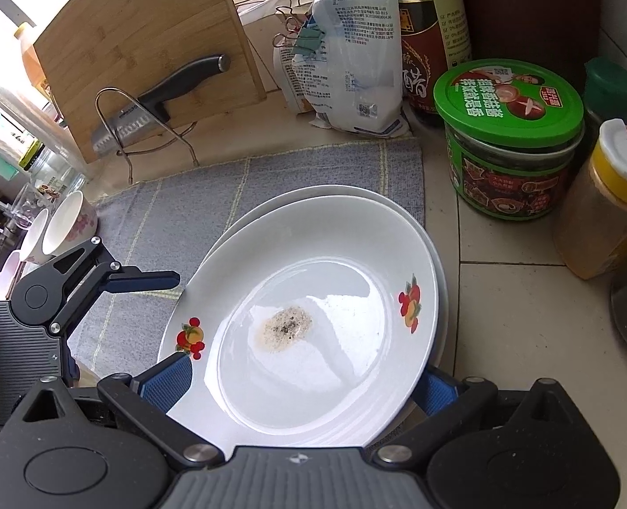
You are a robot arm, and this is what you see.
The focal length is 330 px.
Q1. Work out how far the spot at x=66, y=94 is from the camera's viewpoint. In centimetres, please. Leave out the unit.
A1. 35.3

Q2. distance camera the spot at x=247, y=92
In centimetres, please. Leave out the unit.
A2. 29.8

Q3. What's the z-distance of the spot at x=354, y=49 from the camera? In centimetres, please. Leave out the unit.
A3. 22.1

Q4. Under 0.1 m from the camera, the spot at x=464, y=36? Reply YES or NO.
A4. NO

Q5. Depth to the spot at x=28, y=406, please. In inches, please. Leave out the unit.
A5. 2.2

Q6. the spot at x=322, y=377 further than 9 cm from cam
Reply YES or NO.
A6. YES

